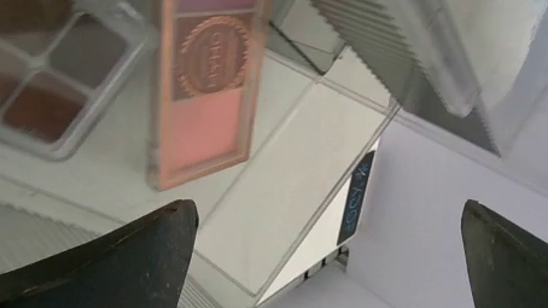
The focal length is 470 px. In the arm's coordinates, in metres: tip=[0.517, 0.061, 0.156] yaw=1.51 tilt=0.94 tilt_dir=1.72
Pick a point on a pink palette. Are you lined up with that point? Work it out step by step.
Pink palette: at (214, 6)
Where the gripper would land if lowered straight down: (184, 129)
Offset right in the picture ≈ 0.021 m
Offset up in the picture ≈ 0.042 m
Picture right, in the arm's axes = (cos(yaw), sin(yaw)) = (cos(1.51), sin(1.51)) = (0.061, 0.998)
Picture up, in the arm's axes = (-sin(yaw), cos(yaw)) = (-0.998, 0.061)
Move = offset right * picture right + offset up * picture up = 0.021 * (0.061, 0.998) + 0.042 * (-0.998, 0.061) = (-0.041, 0.024) m
Goal = tip + move = (0.517, 0.061) + (-0.041, 0.024) = (0.476, 0.085) m
Distance to move = sqrt((-0.041)^2 + 0.024^2) = 0.048 m
Lined up (within 0.02 m)? 0.048 >= 0.02, so no
